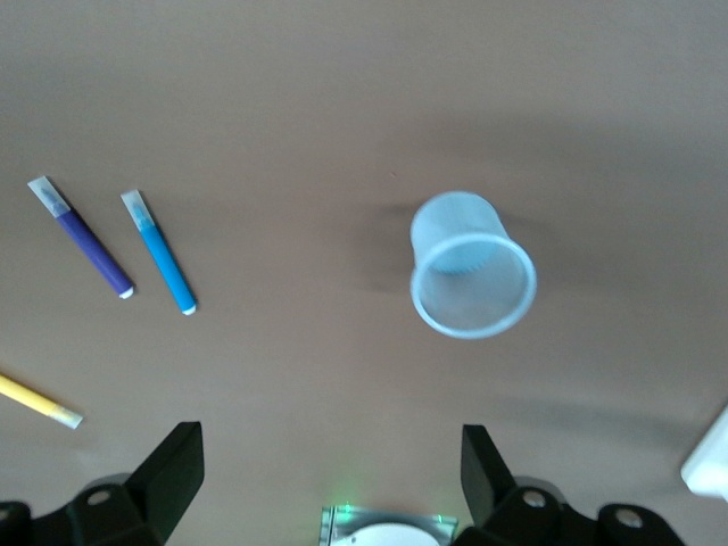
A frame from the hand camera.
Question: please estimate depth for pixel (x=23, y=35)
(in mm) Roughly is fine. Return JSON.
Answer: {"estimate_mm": 340}

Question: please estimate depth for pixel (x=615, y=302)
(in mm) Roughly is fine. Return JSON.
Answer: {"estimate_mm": 437}

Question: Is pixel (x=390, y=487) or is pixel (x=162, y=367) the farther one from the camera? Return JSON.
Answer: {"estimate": "pixel (x=390, y=487)"}

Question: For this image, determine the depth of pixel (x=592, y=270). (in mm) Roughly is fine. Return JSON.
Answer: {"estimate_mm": 420}

